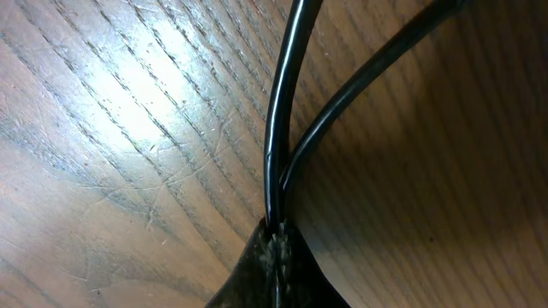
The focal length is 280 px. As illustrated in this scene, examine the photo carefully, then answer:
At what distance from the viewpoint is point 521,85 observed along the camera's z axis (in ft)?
0.222

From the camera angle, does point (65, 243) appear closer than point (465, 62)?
No

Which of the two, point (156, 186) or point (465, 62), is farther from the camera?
point (156, 186)

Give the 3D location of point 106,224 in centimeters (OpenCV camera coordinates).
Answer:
(-5.9, 2.6, 9.8)

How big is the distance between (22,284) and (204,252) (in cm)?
8.5

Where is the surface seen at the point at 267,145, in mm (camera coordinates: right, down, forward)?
(-1, -2, 77)

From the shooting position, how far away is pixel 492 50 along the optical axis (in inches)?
2.53

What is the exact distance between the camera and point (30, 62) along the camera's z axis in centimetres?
7.3

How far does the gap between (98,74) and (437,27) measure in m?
0.085

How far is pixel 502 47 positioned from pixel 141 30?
0.282ft

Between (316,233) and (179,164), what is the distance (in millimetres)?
50

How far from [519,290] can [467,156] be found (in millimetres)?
64

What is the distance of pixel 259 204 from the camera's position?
3.54 inches

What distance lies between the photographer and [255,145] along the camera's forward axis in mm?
80

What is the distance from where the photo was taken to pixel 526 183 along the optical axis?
80mm

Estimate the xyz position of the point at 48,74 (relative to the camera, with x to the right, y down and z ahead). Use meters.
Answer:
(-0.061, -0.021, 0.075)

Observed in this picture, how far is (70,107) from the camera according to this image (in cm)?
7.9

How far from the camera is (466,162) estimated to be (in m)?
0.078

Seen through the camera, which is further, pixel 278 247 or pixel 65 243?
pixel 65 243

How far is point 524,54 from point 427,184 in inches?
1.54

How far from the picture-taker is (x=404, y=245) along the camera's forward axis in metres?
0.094
